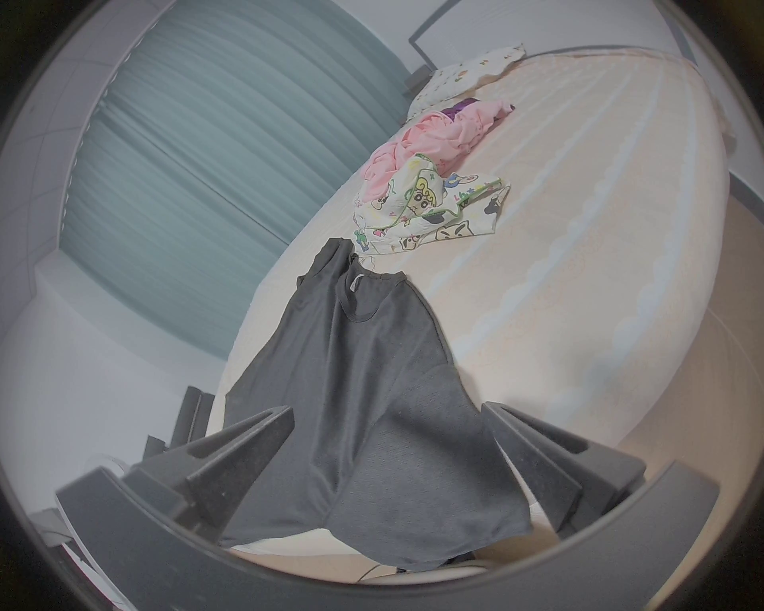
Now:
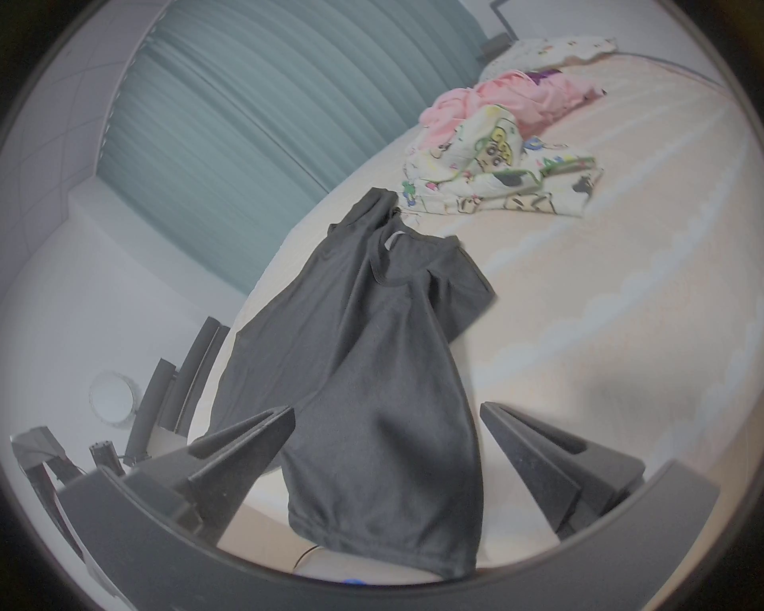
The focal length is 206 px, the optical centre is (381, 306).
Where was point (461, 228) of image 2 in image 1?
[407, 263]
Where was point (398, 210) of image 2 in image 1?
[355, 256]
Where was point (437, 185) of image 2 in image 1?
[382, 231]
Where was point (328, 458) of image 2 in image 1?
[342, 468]
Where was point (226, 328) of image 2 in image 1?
[209, 395]
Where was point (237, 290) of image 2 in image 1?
[212, 355]
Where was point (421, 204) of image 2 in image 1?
[373, 248]
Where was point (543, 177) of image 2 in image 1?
[462, 207]
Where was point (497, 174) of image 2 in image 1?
[424, 216]
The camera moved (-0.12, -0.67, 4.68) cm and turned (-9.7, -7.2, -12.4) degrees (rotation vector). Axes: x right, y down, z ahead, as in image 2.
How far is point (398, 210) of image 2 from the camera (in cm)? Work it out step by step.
Same point in image 1: (355, 256)
Lens distortion: small
Without the rotation = (355, 256) rotated by (9.7, 7.2, 12.4) degrees = (396, 216)
Shift in y = 216 - 210 = 6 px, too small to triangulate
Depth by eye ~ 30.0 cm
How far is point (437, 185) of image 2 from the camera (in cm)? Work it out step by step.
Same point in image 1: (382, 231)
Lens distortion: too large to triangulate
Depth by eye ~ 21.0 cm
